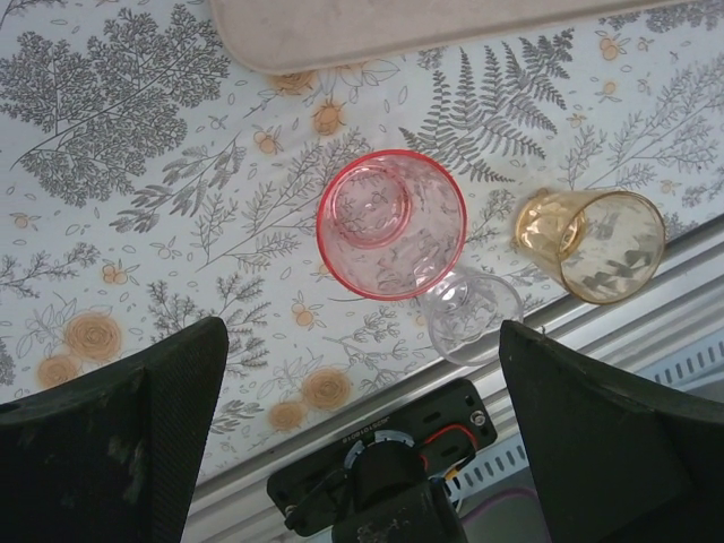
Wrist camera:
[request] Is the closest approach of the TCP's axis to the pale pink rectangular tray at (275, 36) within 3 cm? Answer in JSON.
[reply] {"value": false}
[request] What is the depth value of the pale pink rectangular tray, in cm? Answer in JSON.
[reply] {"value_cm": 28.6}
